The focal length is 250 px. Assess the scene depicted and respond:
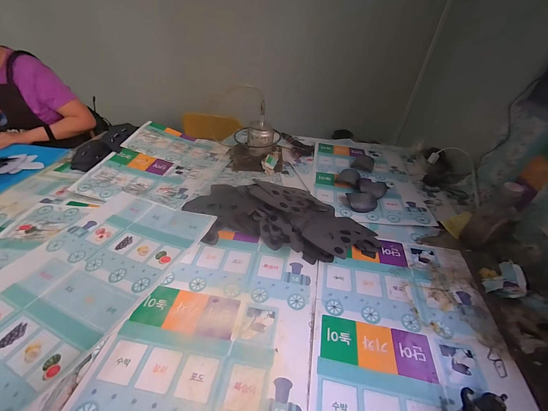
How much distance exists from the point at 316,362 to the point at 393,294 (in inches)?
9.86

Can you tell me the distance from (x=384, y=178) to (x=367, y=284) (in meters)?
0.55

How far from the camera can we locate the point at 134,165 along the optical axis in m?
0.95

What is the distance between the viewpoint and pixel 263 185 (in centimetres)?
74.5

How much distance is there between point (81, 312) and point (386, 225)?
0.82 meters

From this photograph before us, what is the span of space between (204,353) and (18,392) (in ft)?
0.96

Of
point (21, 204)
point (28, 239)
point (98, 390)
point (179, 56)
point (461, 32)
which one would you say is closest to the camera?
point (98, 390)

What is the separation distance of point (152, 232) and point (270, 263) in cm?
34.4

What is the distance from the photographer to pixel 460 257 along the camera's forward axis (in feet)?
2.30

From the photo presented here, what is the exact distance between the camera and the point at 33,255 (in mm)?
634

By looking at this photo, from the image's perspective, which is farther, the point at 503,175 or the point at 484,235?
the point at 503,175

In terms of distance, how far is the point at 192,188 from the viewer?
88.4 cm

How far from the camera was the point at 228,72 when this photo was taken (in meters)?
2.17

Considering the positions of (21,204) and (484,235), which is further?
(21,204)

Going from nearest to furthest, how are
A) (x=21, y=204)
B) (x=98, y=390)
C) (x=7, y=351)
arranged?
(x=98, y=390)
(x=7, y=351)
(x=21, y=204)

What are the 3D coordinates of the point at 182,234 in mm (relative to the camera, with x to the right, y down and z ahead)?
(-251, 78, 678)

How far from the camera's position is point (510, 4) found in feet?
3.32

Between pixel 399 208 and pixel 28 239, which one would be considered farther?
pixel 399 208

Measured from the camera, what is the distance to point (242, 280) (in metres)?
0.60

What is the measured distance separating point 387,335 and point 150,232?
2.101 ft

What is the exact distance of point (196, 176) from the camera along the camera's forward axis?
95.2 cm

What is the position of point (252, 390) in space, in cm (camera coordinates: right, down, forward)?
(-3.7, 32.2, 43.2)

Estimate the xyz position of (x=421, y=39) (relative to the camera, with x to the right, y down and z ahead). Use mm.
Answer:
(942, -1057, 1582)
